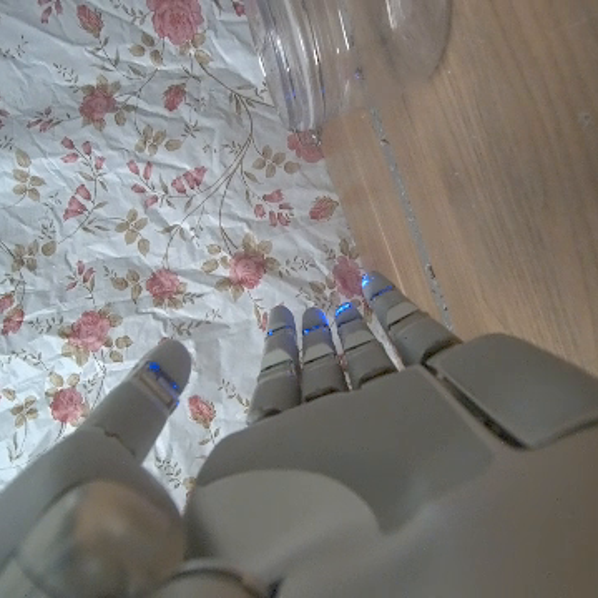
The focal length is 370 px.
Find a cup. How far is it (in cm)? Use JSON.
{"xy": [349, 49], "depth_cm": 17.8}
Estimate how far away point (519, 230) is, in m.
0.190
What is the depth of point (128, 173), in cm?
55.9
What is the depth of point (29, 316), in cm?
53.3
